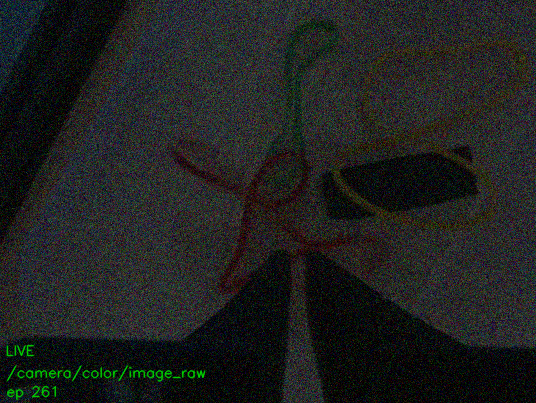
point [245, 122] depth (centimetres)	16.8
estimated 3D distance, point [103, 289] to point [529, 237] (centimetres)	19.7
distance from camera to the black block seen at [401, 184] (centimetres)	14.8
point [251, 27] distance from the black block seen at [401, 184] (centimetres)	9.9
